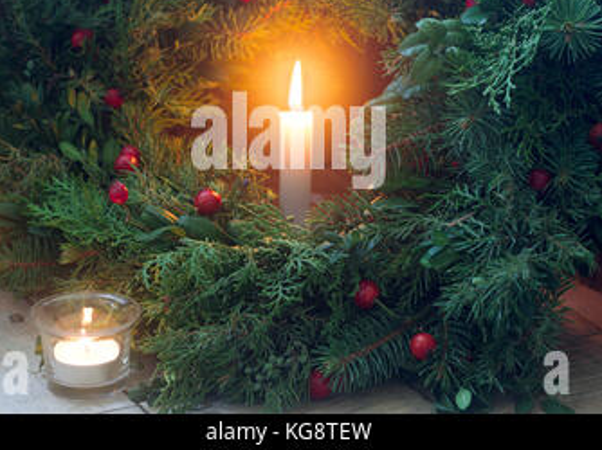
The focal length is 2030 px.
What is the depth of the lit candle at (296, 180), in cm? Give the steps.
Endpoints: (296, 59), (295, 219)
Actual span ≈ 9.1 cm
Span in pixels = √((296 - 295)² + (219 - 59)²) = 160 px
Distance = focal length × actual span / span in pixels = 2030 × 9.1 / 160 = 115.5 cm
